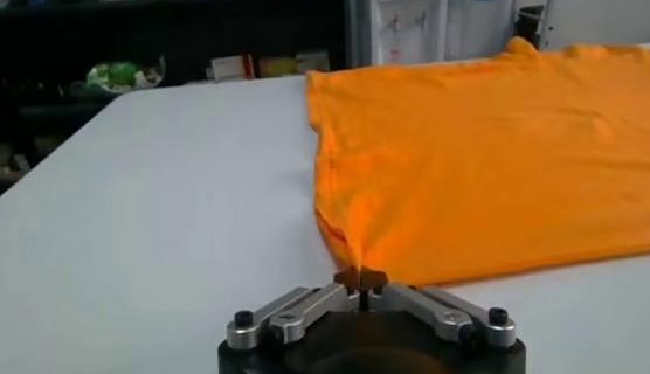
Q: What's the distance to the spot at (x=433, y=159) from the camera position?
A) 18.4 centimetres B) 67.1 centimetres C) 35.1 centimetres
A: C)
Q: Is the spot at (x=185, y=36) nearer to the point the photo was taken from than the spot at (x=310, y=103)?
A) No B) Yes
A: A)
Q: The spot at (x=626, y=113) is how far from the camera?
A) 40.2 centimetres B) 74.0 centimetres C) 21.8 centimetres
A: A)
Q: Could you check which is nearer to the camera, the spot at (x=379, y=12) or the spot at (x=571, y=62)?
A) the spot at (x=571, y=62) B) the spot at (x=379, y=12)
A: A)
